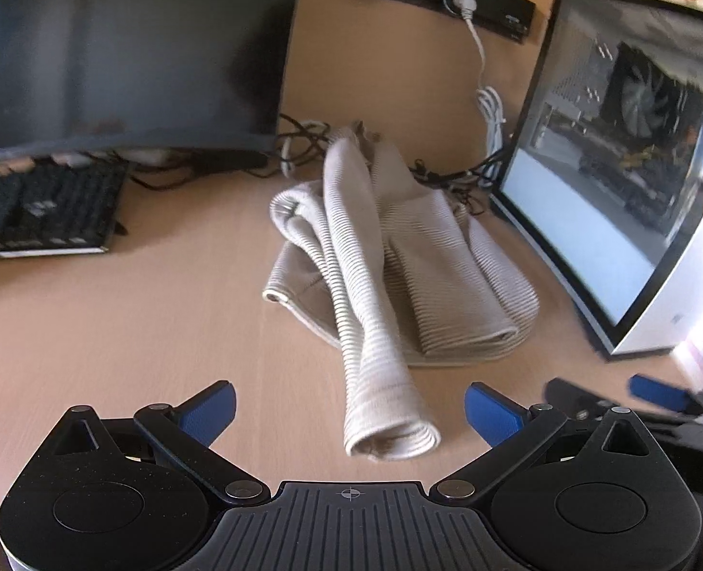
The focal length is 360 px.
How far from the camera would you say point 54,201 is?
0.34 m

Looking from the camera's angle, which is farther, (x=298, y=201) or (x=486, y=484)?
(x=298, y=201)

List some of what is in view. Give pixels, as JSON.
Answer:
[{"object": "sleeve", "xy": [363, 317]}]

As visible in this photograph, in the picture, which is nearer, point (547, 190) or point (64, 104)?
point (64, 104)

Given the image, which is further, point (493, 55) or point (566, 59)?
point (493, 55)

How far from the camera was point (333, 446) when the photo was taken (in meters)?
0.24

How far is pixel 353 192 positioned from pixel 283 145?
24.3cm

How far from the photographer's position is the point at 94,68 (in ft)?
0.88

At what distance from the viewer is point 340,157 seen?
0.37m

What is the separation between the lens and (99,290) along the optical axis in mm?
311

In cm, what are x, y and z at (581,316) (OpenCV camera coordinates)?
(31.1, 3.9, 42.1)

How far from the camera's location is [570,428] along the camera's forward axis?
8.2 cm

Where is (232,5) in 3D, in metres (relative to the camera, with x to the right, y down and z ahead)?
(-0.117, -0.285, 0.272)

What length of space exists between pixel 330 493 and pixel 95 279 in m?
0.37

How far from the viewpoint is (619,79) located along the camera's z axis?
308 millimetres

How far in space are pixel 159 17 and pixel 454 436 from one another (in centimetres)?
48.7

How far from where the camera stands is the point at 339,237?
0.31m

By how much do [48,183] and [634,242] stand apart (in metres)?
0.74
